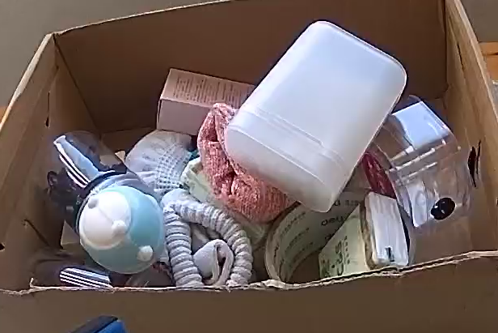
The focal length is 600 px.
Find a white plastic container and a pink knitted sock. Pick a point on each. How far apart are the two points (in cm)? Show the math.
White plastic container: pixel (314, 114), depth ≈ 29.3 cm
Pink knitted sock: pixel (238, 190), depth ≈ 31.9 cm
Difference across the image ≈ 5.5 cm
Depth difference = 31.9 − 29.3 = 2.6 cm
Straight-line distance = √(difference across the image² + depth difference²) = √(5.5² + 2.6²) = 6.1 cm
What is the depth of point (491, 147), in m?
0.303
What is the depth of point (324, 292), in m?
0.244
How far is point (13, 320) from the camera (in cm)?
27.8
